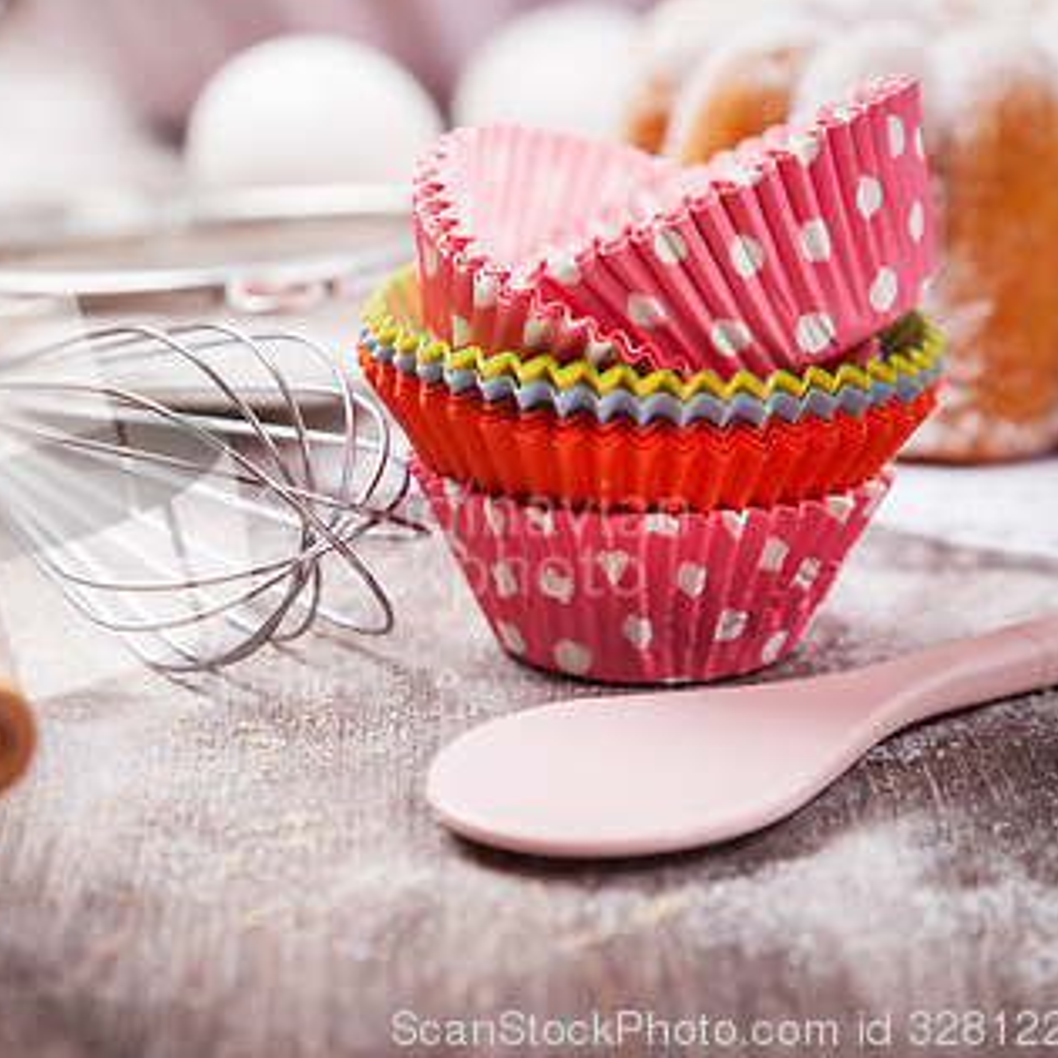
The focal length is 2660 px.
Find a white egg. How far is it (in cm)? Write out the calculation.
Position in the image: (310, 119)
Edges: (189, 125), (438, 109)
Span in the image = sqrt((438 - 189)**2 + (125 - 109)**2) = 250 px
True span ~ 4.8 cm
Distance from the camera = focal length * true span / span in the image = 2660 * 4.8 / 250 = 51.1 cm
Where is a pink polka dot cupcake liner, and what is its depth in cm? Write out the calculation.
Position in the image: (683, 240)
Edges: (421, 260), (925, 226)
Span in the image = sqrt((925 - 421)**2 + (260 - 226)**2) = 505 px
True span ~ 6.0 cm
Distance from the camera = focal length * true span / span in the image = 2660 * 6.0 / 505 = 31.6 cm
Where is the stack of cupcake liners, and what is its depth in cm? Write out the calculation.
Position in the image: (663, 381)
Edges: (481, 609), (905, 78)
Span in the image = sqrt((905 - 481)**2 + (609 - 78)**2) = 680 px
True span ~ 8.1 cm
Distance from the camera = focal length * true span / span in the image = 2660 * 8.1 / 680 = 31.7 cm
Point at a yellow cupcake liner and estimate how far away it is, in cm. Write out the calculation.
Position in the image: (411, 340)
Edges: (371, 334), (921, 374)
Span in the image = sqrt((921 - 371)**2 + (374 - 334)**2) = 551 px
True span ~ 7.0 cm
Distance from the camera = focal length * true span / span in the image = 2660 * 7.0 / 551 = 33.8 cm
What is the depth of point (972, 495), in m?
0.397
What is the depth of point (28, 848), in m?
0.301
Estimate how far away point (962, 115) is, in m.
0.400
